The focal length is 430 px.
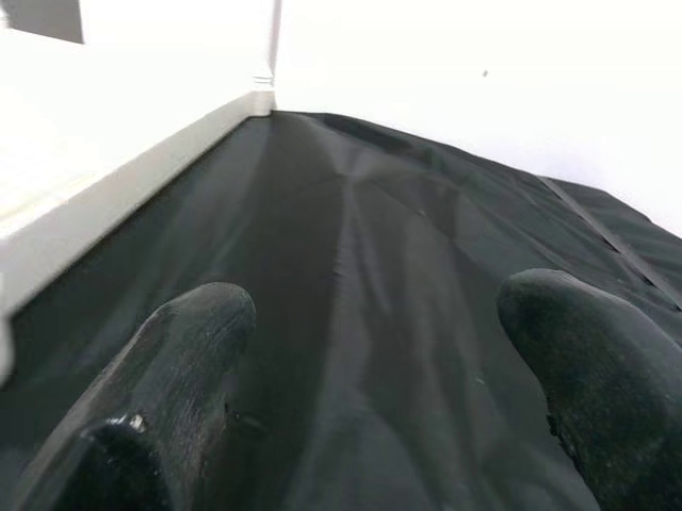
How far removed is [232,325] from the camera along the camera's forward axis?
0.277 ft

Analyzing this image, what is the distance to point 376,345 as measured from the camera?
0.666 ft

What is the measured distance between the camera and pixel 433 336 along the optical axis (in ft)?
0.72

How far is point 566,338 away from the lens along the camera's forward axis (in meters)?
0.08

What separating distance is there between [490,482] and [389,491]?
4.0 cm

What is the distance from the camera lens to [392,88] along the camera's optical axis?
0.54 metres

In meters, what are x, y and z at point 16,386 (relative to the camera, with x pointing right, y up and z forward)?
(-0.108, -0.045, 0.142)

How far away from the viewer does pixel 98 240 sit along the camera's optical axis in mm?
230

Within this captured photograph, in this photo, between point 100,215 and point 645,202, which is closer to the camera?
point 100,215

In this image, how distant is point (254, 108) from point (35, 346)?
1.445 feet

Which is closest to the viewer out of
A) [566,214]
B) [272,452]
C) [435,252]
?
[272,452]

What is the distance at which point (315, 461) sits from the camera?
0.14 m

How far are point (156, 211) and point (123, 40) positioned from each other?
39.5cm

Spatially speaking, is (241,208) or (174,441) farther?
(241,208)

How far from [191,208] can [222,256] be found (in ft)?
0.19

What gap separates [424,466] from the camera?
0.15 meters

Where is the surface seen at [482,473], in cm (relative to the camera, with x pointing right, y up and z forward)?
(5.1, -8.0, 15.4)

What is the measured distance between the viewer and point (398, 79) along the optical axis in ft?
1.76

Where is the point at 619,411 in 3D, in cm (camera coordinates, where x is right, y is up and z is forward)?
(4.2, -2.5, 6.5)

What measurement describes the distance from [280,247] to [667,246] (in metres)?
0.45

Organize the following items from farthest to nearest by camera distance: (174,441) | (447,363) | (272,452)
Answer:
1. (447,363)
2. (272,452)
3. (174,441)
